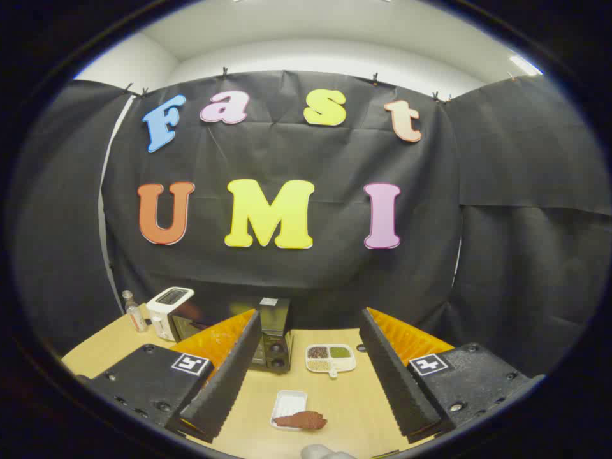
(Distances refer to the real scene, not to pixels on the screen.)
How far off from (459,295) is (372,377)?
2.180ft

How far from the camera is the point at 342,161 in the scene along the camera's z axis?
2.616ft

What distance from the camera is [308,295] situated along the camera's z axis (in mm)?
784

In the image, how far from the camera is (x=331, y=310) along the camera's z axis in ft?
2.596

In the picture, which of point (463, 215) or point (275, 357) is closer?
point (275, 357)

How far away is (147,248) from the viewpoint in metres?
0.735

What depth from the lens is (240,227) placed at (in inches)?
31.00

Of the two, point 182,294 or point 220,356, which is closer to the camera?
point 220,356

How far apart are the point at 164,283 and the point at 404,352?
0.985 meters

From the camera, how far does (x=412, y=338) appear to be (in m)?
0.090

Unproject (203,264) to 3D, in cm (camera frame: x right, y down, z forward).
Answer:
(-42.7, 16.3, 76.8)

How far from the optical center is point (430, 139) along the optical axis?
2.547ft

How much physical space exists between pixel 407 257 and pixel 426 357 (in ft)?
2.720

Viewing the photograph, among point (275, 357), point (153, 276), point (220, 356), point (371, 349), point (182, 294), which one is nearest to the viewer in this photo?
point (220, 356)

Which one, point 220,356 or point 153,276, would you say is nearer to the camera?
point 220,356

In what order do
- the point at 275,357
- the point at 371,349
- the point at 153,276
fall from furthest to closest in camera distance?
the point at 153,276 > the point at 275,357 > the point at 371,349

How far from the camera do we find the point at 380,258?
797 millimetres

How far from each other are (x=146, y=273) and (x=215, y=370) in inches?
38.90

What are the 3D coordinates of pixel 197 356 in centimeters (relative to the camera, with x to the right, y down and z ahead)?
(-5.6, 7.3, 7.3)

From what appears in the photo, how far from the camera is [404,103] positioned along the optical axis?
30.13 inches

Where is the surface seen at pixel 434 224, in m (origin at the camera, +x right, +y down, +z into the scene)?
(0.579, -0.027, 0.798)

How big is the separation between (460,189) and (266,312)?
1.044 m

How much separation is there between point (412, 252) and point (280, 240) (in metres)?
0.562
